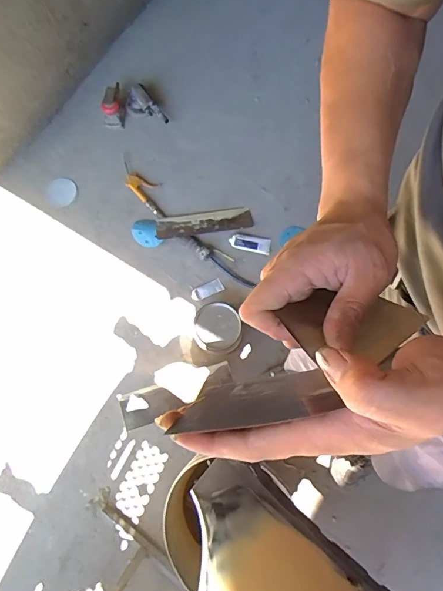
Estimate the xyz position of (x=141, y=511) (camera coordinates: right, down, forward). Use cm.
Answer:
(-22.4, 60.9, 115.6)

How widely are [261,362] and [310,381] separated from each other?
1022mm

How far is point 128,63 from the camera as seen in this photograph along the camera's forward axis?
4.924 feet

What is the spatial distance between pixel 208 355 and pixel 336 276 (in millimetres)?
1074

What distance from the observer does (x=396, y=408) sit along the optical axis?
0.597 feet

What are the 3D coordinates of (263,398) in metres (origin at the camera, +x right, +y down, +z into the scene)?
(0.026, 0.064, 0.257)

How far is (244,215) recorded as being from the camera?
1412mm

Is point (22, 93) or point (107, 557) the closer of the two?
point (107, 557)

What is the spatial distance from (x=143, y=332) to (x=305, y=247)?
1077mm

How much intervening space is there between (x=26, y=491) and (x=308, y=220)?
1.203 meters

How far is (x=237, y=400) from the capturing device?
0.266m

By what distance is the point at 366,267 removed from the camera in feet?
0.839

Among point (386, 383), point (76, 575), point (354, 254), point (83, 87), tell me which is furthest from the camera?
point (83, 87)

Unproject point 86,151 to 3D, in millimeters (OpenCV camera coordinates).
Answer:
(-484, -513, 1443)

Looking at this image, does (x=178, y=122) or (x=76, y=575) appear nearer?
(x=76, y=575)

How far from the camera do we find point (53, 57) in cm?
135.8

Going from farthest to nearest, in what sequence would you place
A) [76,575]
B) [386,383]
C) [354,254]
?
[76,575] > [354,254] > [386,383]

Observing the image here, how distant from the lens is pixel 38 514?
116.5 centimetres

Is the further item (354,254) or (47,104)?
(47,104)

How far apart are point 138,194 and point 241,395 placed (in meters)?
1.271

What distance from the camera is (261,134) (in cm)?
152.0

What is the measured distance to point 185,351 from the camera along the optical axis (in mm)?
1282

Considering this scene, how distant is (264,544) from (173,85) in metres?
1.492
